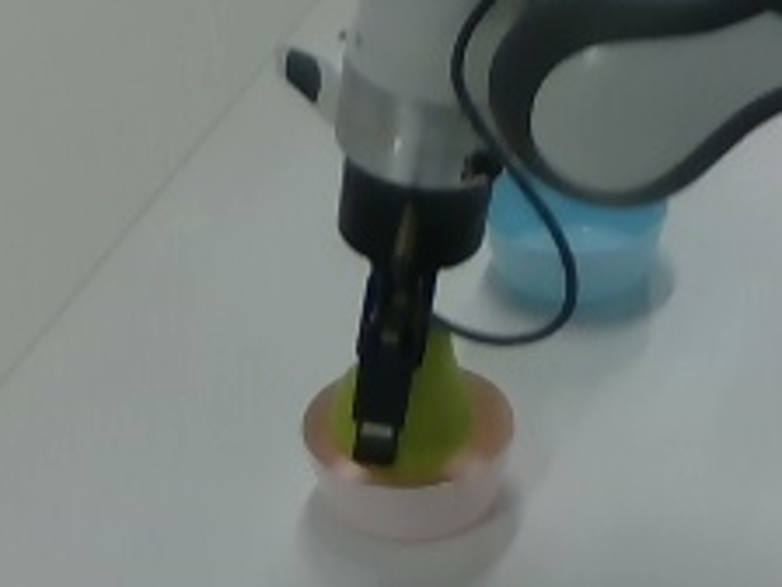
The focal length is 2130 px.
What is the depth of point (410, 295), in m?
1.041
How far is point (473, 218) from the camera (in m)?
1.027
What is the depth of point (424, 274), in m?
1.035
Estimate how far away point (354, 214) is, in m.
1.030
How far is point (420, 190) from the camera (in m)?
1.036
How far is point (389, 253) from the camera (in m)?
1.029
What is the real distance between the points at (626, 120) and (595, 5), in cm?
4.7
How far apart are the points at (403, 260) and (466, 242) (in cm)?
3.2
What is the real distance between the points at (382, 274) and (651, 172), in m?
0.202
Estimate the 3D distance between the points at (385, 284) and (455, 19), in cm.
15.2
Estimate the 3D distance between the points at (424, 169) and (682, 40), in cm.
18.0
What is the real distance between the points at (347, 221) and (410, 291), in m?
0.046
